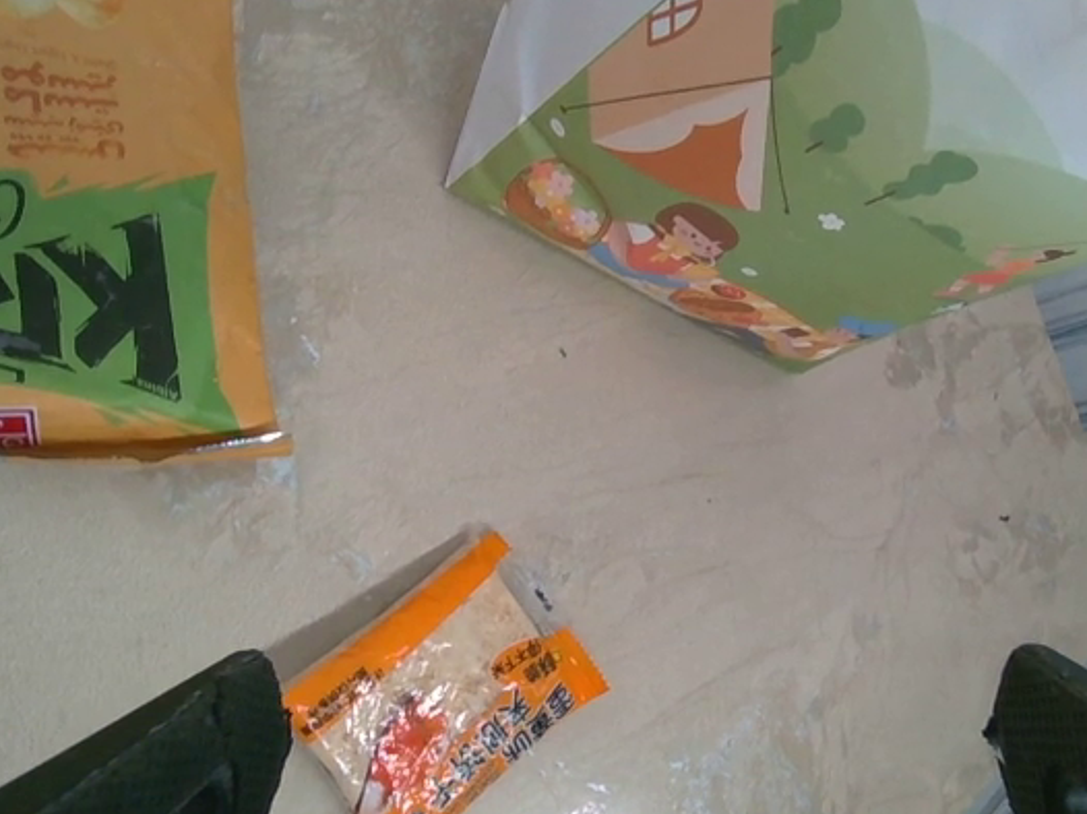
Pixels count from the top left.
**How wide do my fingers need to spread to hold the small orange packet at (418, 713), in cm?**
About 9.8 centimetres

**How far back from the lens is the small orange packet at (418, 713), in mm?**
About 268 millimetres

